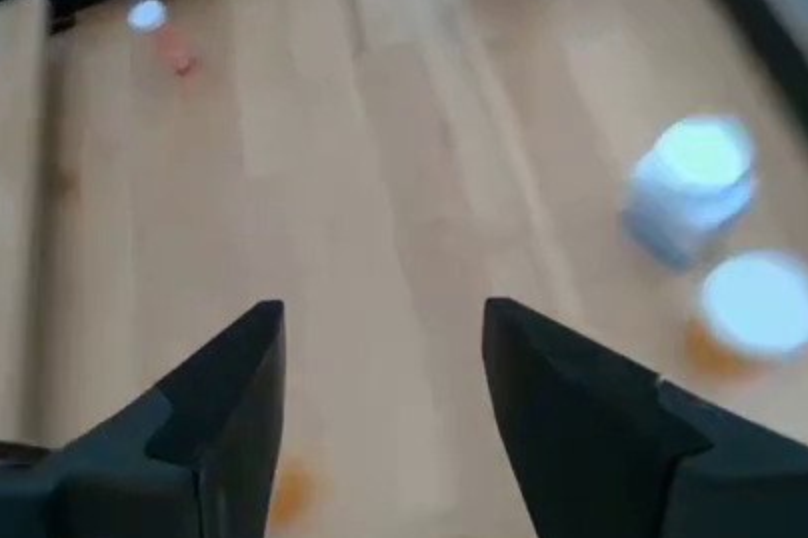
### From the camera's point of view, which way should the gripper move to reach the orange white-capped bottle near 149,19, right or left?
left

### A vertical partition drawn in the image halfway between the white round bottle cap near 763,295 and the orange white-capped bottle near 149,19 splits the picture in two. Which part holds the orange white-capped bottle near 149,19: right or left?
left

